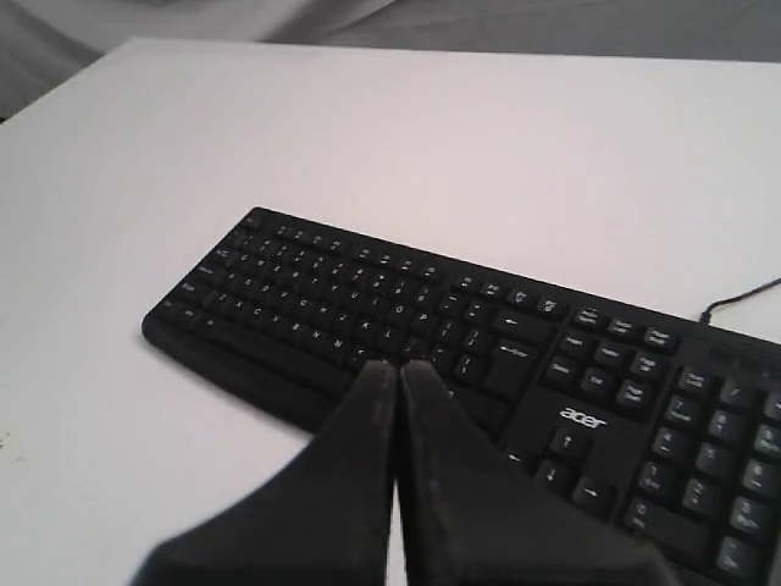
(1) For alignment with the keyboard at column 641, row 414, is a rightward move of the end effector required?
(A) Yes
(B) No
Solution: A
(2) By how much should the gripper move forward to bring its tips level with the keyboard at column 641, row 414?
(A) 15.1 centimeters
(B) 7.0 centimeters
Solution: A
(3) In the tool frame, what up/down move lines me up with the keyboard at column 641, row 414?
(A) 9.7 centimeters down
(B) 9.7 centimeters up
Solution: A
